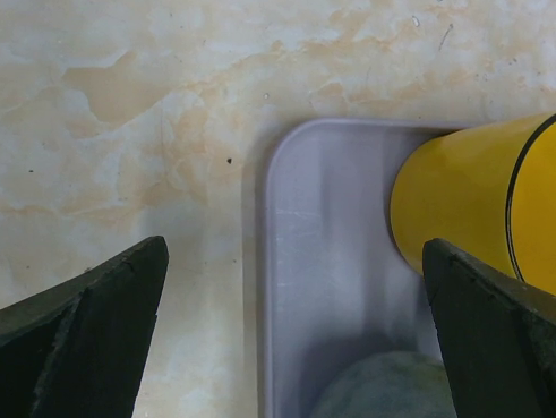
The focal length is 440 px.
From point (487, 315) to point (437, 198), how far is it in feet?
0.344

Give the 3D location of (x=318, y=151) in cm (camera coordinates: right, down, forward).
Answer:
(2.1, -2.9, 22.2)

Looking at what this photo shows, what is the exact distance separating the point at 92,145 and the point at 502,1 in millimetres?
253

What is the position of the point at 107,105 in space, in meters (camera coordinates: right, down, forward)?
(-0.074, -0.044, 0.191)

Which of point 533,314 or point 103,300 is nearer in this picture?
point 533,314

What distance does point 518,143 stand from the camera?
0.163 m

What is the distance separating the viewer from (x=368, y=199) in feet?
0.766

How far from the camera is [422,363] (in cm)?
19.9

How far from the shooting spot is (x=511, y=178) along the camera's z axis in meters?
0.158

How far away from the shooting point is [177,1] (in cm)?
19.9

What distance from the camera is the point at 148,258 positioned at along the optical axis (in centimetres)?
13.5

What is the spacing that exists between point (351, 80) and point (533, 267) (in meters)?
0.134

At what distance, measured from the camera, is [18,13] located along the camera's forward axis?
178 mm

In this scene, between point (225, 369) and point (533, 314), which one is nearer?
point (533, 314)

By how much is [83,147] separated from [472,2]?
9.17 inches

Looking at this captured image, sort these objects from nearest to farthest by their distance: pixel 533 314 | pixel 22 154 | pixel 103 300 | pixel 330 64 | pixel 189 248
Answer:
pixel 533 314 → pixel 103 300 → pixel 22 154 → pixel 189 248 → pixel 330 64

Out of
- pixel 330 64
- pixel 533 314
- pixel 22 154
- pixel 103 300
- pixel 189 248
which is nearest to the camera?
pixel 533 314

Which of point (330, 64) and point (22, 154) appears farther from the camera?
point (330, 64)

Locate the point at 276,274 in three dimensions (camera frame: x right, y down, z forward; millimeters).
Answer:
(0, 32, 217)

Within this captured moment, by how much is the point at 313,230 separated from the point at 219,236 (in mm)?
47

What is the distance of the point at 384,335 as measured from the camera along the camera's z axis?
0.240 meters

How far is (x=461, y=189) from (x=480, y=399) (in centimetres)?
9.9

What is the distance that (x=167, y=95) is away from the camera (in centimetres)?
19.9
